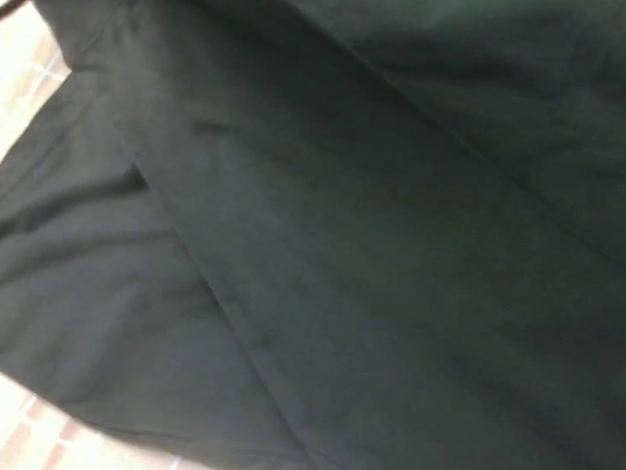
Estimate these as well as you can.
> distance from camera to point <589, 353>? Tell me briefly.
339 millimetres.
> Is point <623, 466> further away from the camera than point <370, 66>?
Nope
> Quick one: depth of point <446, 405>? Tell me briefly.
Roughly 349 millimetres from the viewpoint.
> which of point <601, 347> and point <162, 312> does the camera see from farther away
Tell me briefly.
I think point <162, 312>.
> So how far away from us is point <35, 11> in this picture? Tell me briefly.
Somewhere near 622 millimetres.
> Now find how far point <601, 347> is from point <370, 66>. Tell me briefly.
About 207 millimetres apart.
